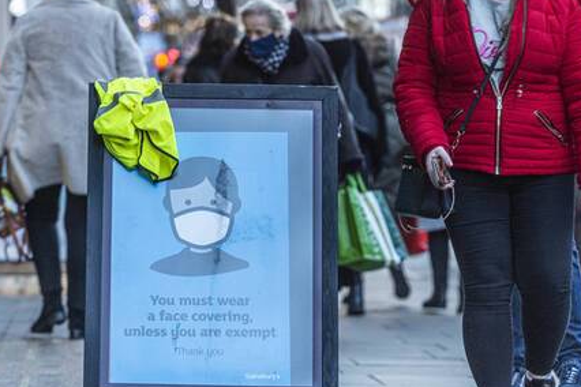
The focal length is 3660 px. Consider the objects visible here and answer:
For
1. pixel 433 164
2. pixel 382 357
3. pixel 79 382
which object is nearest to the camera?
pixel 433 164

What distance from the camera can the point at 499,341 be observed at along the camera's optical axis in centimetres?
1082

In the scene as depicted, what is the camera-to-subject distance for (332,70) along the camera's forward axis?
1895cm

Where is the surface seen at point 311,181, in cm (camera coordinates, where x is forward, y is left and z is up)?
(1174, -7, 4)

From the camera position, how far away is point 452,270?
95.6 ft

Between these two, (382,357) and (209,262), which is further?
(382,357)

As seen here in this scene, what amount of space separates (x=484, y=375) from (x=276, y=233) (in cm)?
113

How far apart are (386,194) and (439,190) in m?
11.7

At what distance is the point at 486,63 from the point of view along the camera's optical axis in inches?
424

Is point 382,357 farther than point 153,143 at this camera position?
Yes

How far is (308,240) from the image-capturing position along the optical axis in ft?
38.4

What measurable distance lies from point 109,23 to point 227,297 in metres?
6.60

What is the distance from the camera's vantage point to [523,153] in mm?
10664

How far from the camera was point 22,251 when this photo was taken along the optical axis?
20287mm

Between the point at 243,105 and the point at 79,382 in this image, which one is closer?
the point at 243,105

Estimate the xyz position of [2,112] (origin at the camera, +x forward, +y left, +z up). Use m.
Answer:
(17.95, 1.41, 0.40)

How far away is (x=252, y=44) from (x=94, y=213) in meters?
6.85

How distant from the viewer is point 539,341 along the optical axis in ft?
36.7

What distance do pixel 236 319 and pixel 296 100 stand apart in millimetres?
743

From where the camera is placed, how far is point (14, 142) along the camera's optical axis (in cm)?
1806

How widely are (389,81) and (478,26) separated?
37.8 feet

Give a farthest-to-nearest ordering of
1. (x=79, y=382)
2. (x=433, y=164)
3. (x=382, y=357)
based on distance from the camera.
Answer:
(x=382, y=357), (x=79, y=382), (x=433, y=164)

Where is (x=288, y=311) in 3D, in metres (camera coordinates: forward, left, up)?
(11.65, 0.01, -0.38)
